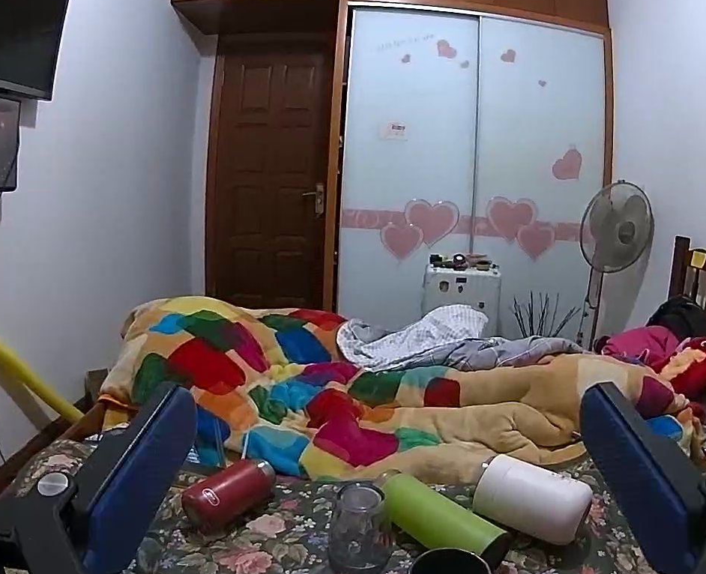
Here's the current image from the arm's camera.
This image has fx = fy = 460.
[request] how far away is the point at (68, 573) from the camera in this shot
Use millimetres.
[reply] 53 millimetres.
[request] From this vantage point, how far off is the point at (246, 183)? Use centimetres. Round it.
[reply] 301 centimetres.
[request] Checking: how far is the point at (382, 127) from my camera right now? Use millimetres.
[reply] 2319 millimetres.
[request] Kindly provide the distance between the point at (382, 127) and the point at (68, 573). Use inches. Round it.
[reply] 96 inches.
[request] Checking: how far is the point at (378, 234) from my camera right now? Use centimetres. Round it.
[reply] 243 centimetres.
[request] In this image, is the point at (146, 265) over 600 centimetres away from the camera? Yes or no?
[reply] No.
